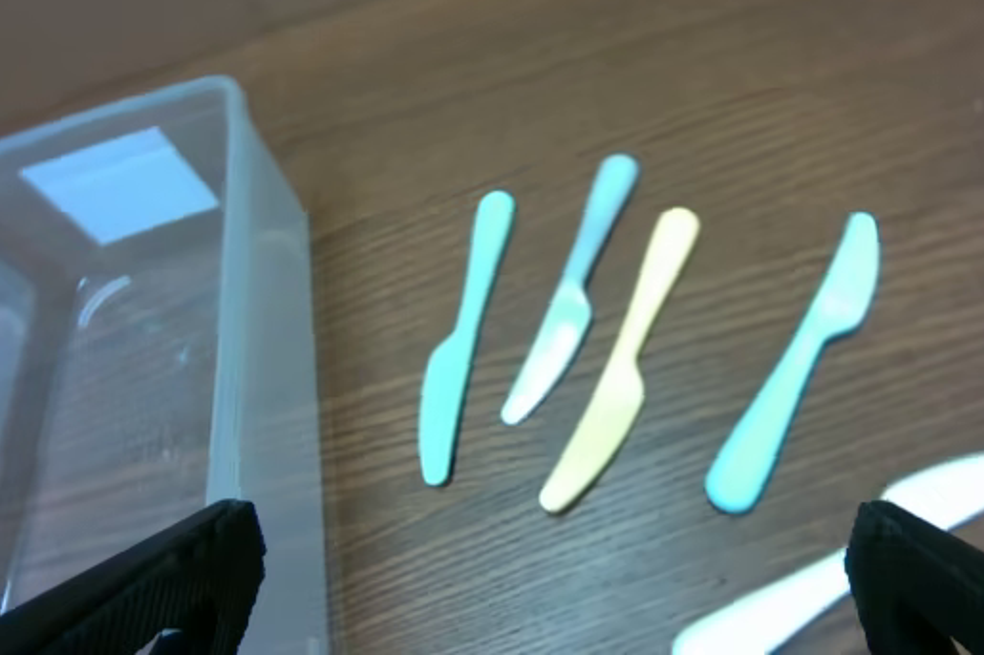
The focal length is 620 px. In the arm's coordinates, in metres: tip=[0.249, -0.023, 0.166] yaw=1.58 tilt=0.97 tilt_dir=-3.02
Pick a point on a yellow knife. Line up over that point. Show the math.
Yellow knife: pixel (620, 358)
Where the gripper would land: (620, 622)
Offset right in the picture ≈ 0.006 m
Offset up in the picture ≈ 0.118 m
Picture right, in the arm's axes = (cos(yaw), sin(yaw)) = (cos(1.58), sin(1.58)) = (-0.009, 1.000)
Picture up, in the arm's axes = (-sin(yaw), cos(yaw)) = (-1.000, -0.009)
Move = offset right × picture right + offset up × picture up = 0.006 × (-0.009, 1.000) + 0.118 × (-1.000, -0.009) = (-0.118, 0.005) m
Target = tip + move = (0.249, -0.023) + (-0.118, 0.005) = (0.131, -0.018) m
Distance to move = √((-0.118)² + 0.005²) = 0.118 m
Already lined up (within 0.02 m)? 0.118 ≥ 0.02, so no
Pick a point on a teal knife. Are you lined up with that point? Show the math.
Teal knife: pixel (463, 340)
Where the gripper would land: (620, 622)
Offset right in the picture ≈ -0.075 m
Offset up in the picture ≈ 0.135 m
Picture right, in the arm's axes = (cos(yaw), sin(yaw)) = (cos(1.58), sin(1.58)) = (-0.009, 1.000)
Picture up, in the arm's axes = (-sin(yaw), cos(yaw)) = (-1.000, -0.009)
Move = offset right × picture right + offset up × picture up = -0.075 × (-0.009, 1.000) + 0.135 × (-1.000, -0.009) = (-0.134, -0.076) m
Target = tip + move = (0.249, -0.023) + (-0.134, -0.076) = (0.115, -0.099) m
Distance to move = √((-0.134)² + (-0.076)²) = 0.154 m
Lined up (within 0.02 m)? 0.154 ≥ 0.02, so no
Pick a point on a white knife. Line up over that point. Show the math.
White knife: pixel (960, 487)
Where the gripper would land: (620, 622)
Offset right in the picture ≈ 0.139 m
Offset up in the picture ≈ 0.048 m
Picture right, in the arm's axes = (cos(yaw), sin(yaw)) = (cos(1.58), sin(1.58)) = (-0.009, 1.000)
Picture up, in the arm's axes = (-sin(yaw), cos(yaw)) = (-1.000, -0.009)
Move = offset right × picture right + offset up × picture up = 0.139 × (-0.009, 1.000) + 0.048 × (-1.000, -0.009) = (-0.049, 0.139) m
Target = tip + move = (0.249, -0.023) + (-0.049, 0.139) = (0.200, 0.116) m
Distance to move = √((-0.049)² + 0.139²) = 0.147 m
Already lined up (within 0.02 m)? 0.147 ≥ 0.02, so no
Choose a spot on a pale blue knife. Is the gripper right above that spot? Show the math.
Pale blue knife: pixel (570, 295)
Where the gripper would land: (620, 622)
Offset right in the picture ≈ -0.018 m
Offset up in the picture ≈ 0.156 m
Picture right, in the arm's axes = (cos(yaw), sin(yaw)) = (cos(1.58), sin(1.58)) = (-0.009, 1.000)
Picture up, in the arm's axes = (-sin(yaw), cos(yaw)) = (-1.000, -0.009)
Move = offset right × picture right + offset up × picture up = -0.018 × (-0.009, 1.000) + 0.156 × (-1.000, -0.009) = (-0.156, -0.019) m
Target = tip + move = (0.249, -0.023) + (-0.156, -0.019) = (0.093, -0.042) m
Distance to move = √((-0.156)² + (-0.019)²) = 0.157 m
Lined up (within 0.02 m)? 0.157 ≥ 0.02, so no
